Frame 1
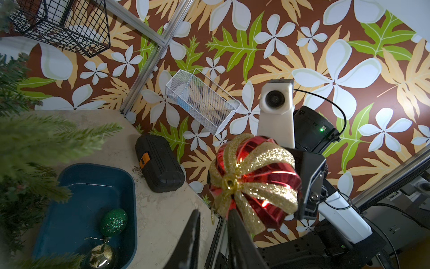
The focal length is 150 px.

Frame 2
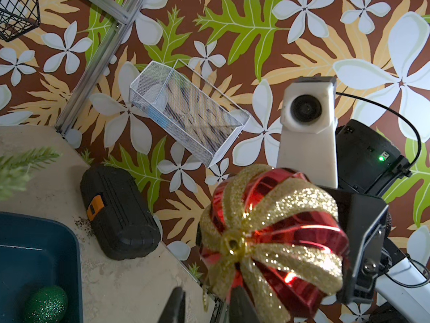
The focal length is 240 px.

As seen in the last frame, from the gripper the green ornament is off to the left.
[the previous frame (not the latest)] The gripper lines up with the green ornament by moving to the left.
